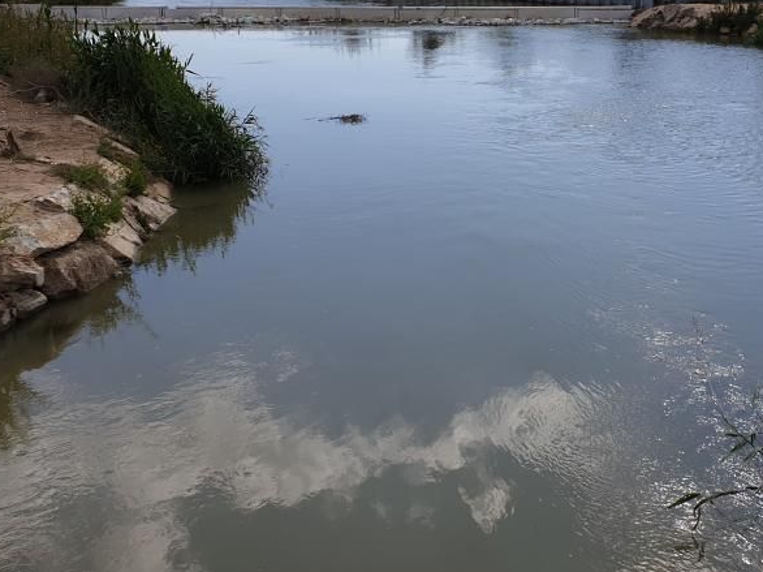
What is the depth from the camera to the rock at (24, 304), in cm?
757.4
